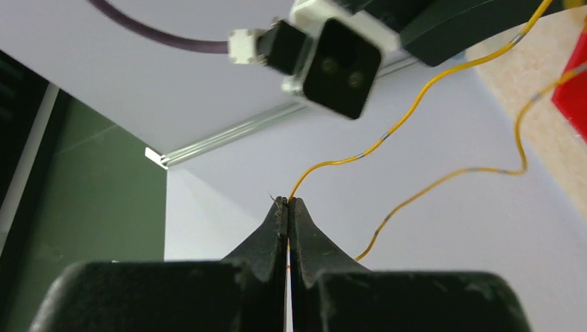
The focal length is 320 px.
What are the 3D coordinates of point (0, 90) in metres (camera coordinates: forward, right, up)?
(1.704, -1.588, 0.408)

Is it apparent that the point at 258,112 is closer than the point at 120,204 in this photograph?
Yes

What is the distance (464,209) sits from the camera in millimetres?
669

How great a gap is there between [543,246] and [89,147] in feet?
5.76

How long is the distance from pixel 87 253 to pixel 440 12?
1431 mm

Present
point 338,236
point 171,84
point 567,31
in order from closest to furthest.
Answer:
1. point 338,236
2. point 567,31
3. point 171,84

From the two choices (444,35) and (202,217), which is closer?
(444,35)

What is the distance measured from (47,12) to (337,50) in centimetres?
72.0

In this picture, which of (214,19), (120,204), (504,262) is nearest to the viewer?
(504,262)

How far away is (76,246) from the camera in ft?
4.11

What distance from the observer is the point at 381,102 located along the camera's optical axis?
0.86 metres

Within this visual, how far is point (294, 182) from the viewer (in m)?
0.85

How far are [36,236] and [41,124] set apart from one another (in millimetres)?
671

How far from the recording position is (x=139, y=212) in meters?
1.21

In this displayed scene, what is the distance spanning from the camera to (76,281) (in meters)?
0.03

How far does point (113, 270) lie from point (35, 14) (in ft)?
2.67

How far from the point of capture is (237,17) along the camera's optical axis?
711 mm

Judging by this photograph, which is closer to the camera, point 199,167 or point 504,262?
point 504,262

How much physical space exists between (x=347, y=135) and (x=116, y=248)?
3.069 ft

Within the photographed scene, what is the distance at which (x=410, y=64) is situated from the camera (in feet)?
2.87

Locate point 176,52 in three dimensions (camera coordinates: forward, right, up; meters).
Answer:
(0.737, -0.270, 0.264)

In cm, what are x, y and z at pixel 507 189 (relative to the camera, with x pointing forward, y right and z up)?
(65.5, 43.8, -4.8)

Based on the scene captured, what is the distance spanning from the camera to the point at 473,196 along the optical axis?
67.5 centimetres
